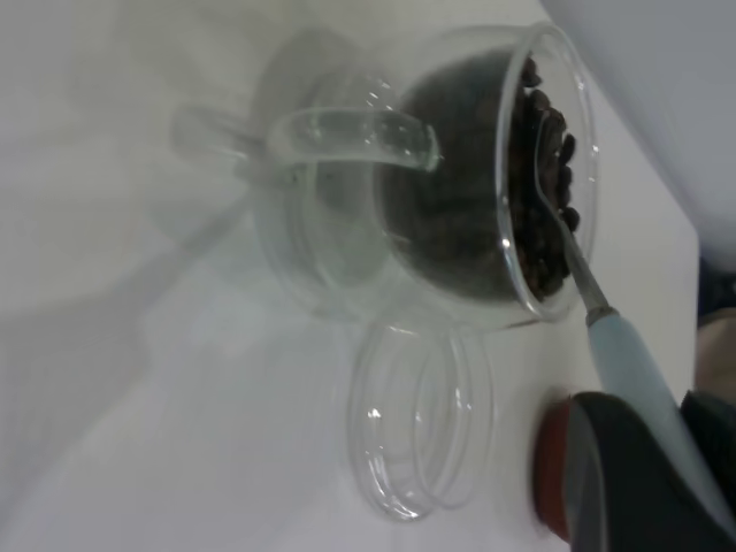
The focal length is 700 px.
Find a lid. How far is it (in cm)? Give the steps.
Pixel: (420, 422)
Edge pixels: (408, 520), (430, 333)
Span in pixels = √((430 - 408)² + (520 - 333)²) = 188 px
Physical span ≈ 8.0 cm
Depth = focal length · physical span / span in pixels = 700 · 8.0 / 188 = 29.8 cm
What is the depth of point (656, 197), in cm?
71.2
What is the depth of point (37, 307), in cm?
16.0
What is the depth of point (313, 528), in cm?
24.6
